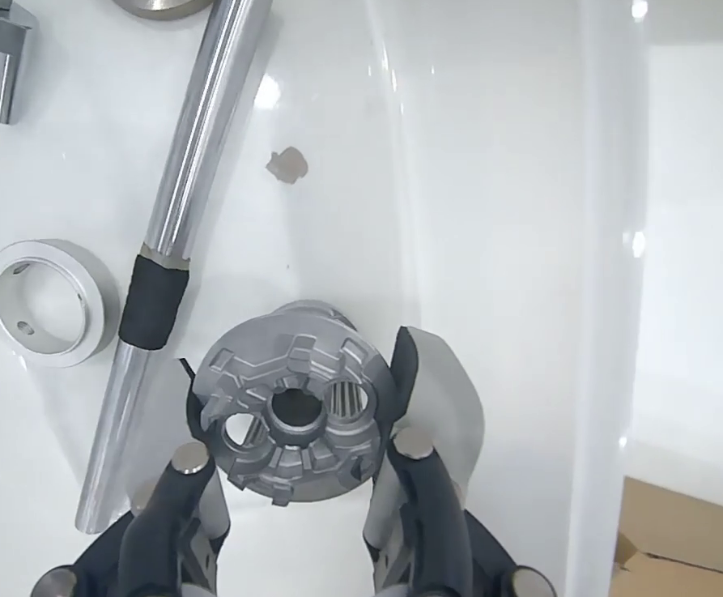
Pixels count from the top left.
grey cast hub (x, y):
column 294, row 433
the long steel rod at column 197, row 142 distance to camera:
133 millimeters
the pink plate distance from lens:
no pink plate visible
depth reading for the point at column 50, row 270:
141 millimeters
